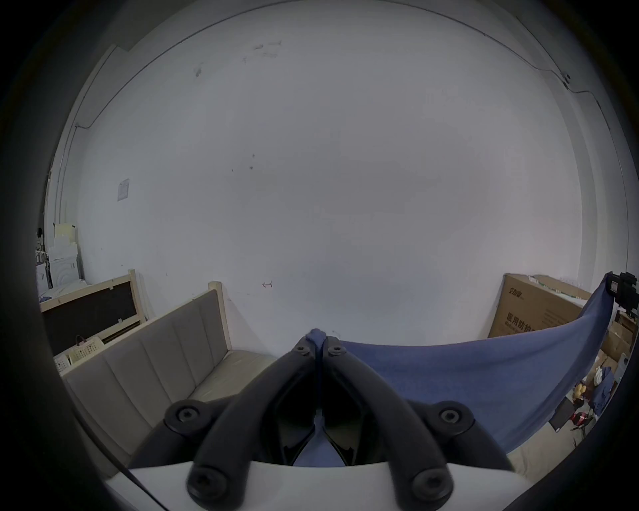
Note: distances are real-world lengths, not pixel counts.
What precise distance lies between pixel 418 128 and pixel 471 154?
29.8 cm

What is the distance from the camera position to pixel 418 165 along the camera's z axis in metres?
0.684

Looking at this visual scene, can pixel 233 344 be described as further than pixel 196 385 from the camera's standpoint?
Yes

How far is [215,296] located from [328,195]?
719 mm

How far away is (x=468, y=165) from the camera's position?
641mm

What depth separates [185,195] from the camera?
2.748 ft

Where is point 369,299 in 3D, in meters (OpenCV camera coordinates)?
(0.220, 0.191, 0.804)

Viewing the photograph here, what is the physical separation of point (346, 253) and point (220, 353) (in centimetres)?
81.3

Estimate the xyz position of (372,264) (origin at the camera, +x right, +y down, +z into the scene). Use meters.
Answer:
(0.224, 0.036, 0.779)

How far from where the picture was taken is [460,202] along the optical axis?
0.681 meters

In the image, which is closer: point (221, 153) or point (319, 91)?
point (319, 91)

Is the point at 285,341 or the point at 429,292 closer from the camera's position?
the point at 429,292

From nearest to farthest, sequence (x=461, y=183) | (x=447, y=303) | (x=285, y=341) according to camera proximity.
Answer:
1. (x=461, y=183)
2. (x=447, y=303)
3. (x=285, y=341)

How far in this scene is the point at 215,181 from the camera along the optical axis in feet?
2.638

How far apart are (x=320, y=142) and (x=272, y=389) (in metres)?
0.857

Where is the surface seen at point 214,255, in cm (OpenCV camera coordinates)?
(-54.0, -0.3, 86.7)

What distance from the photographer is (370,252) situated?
2.532 ft

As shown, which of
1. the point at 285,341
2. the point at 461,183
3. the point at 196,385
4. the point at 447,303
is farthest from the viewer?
the point at 285,341

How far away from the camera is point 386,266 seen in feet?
2.535

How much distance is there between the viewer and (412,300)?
78.2 cm

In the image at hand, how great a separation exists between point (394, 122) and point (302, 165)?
1.531 feet

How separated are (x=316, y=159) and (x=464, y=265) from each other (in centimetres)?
83.2

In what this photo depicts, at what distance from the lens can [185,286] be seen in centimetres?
92.5
